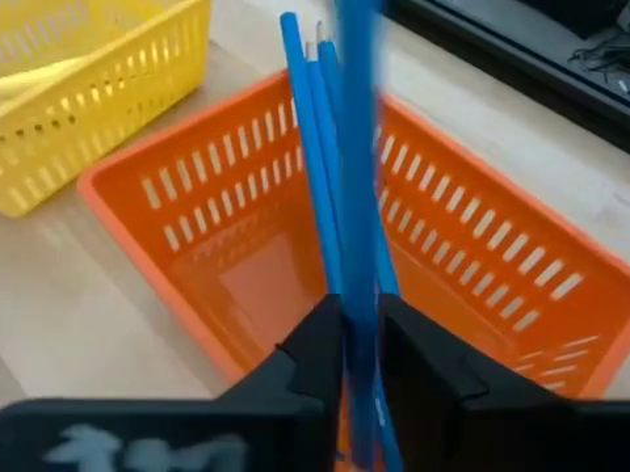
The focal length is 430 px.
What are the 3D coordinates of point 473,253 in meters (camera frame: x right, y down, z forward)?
(0.064, 0.007, 0.170)

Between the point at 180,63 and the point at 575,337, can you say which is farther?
the point at 180,63

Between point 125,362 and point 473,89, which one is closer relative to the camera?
point 125,362

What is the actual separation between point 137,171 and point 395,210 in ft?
0.352

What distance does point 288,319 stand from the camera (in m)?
0.172

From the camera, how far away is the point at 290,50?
0.166 metres

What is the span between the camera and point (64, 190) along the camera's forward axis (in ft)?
0.660

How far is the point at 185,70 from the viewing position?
0.221 meters

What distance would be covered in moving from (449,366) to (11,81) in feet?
0.808

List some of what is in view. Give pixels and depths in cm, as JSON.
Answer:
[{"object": "pen", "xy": [353, 156], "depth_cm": 7.6}]

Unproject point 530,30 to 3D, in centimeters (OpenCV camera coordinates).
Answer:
(93.2, -88.7, 180.5)

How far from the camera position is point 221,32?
286mm

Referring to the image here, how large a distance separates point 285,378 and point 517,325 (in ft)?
0.439

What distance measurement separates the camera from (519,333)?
166 mm

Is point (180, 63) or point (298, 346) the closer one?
point (298, 346)

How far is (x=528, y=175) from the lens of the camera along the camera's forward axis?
9.05 inches

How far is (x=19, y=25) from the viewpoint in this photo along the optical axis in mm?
229

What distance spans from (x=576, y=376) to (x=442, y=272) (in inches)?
2.90
